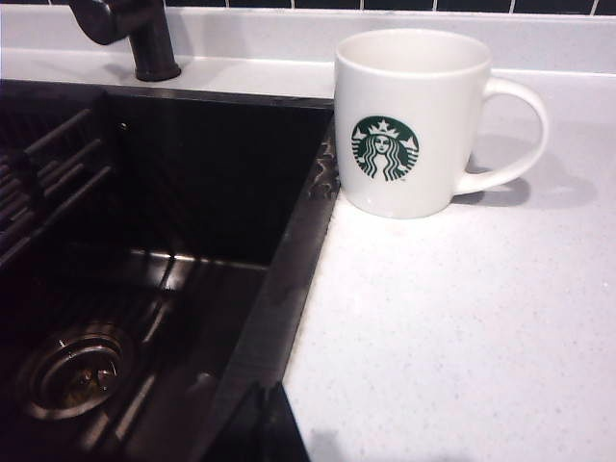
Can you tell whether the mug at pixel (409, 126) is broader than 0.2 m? no
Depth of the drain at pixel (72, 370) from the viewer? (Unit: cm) 45.1 cm
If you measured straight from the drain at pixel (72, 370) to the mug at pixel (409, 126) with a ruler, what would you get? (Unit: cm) 42.0 cm
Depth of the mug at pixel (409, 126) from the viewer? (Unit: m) 0.230 m
